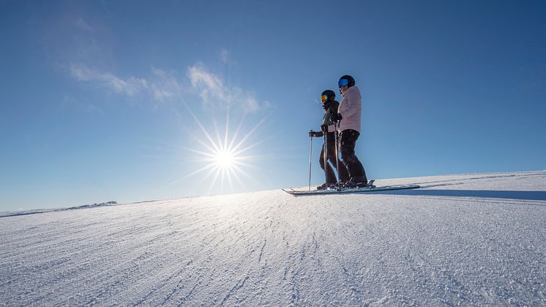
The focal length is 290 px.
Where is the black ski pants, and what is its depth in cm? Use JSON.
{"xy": [351, 156], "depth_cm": 441.0}
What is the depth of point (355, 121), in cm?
448.1
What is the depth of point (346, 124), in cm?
450.2
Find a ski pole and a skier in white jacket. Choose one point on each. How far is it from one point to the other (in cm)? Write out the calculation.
Ski pole: pixel (336, 154), depth ≈ 489.8 cm
Skier in white jacket: pixel (350, 130), depth ≈ 449.0 cm
Offset in the image plane ≈ 38.6 cm
Depth offset = 489.8 - 449.0 = 40.8 cm
Straight-line distance = √(offset in the image plane² + depth offset²) = √(38.6² + 40.8²) = 56.2 cm
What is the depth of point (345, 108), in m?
4.502
